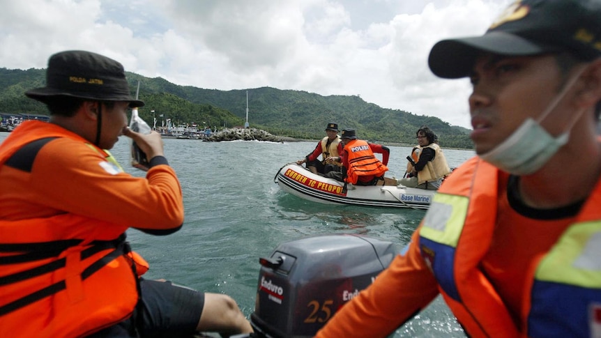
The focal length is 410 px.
Operator: distance camera the bucket hat at pixel 85,78
I need it in cm. Use a full sentence.
Robot: From where the picture was taken, the bucket hat at pixel 85,78 is about 114.1cm away.
Operator: Tell me the distance from the viewpoint to point 600,199. I need it in cm. Tell me briefly.
Robot: Looking through the camera, point 600,199 is about 78.2cm away.
Operator: From the camera, how far is point 109,210, in cm? Tell me briefly.
Robot: The camera is separated from point 109,210 by 107.5cm.
Operator: Tell me how far into the scene point 115,277 sits, measured from the camera. I need it in cm. Tell me briefly.
Robot: The camera depth at point 115,277 is 112.5cm.
Operator: Estimate the real-world distance between point 115,277 and the bucket hat at pixel 85,78. I need it in cm. Tell me briefly.
Robot: Straight-line distance, point 115,277 to the bucket hat at pixel 85,78: 55.0cm.
Operator: I want to know how far point 0,196 is from the camera. I need it in cm. Tell me briefly.
Robot: The camera depth at point 0,196 is 104.2cm.
